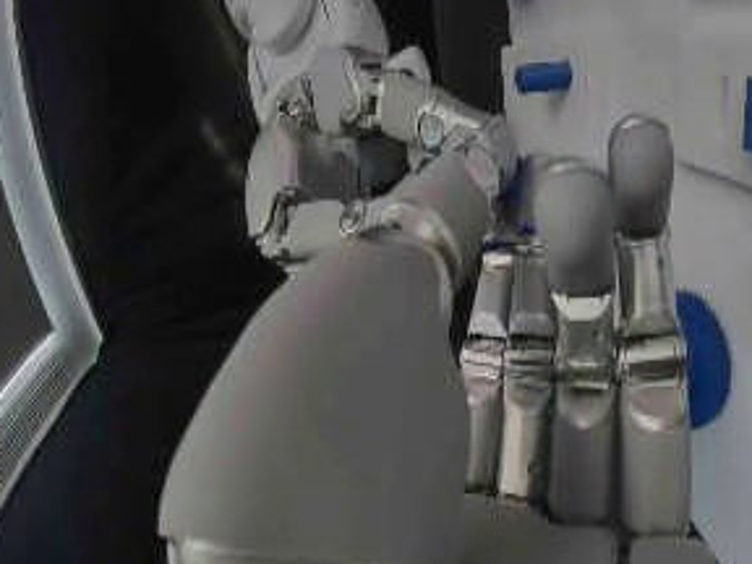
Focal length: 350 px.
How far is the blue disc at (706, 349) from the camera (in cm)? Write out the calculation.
True size ≈ 5.0 cm
Edges: (699, 296), (715, 418)
Size in the image = √((715 − 699)² + (418 − 296)²) = 123 px
Distance from the camera = focal length × true size ÷ size in the image = 350 × 5.0 ÷ 123 = 14.2 cm
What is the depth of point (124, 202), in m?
1.15
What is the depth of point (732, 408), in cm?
13.2
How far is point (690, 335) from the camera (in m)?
0.14
